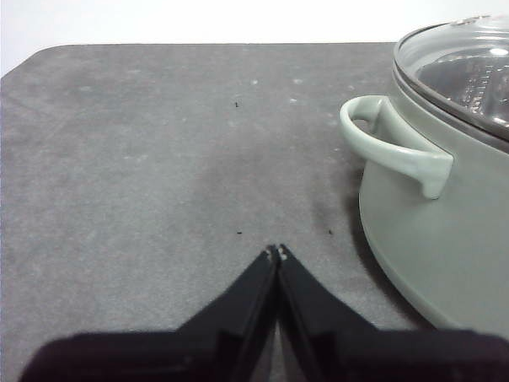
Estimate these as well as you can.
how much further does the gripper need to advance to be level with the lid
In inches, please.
about 7.4 in

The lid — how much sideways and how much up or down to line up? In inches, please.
right 5.9 in; up 2.0 in

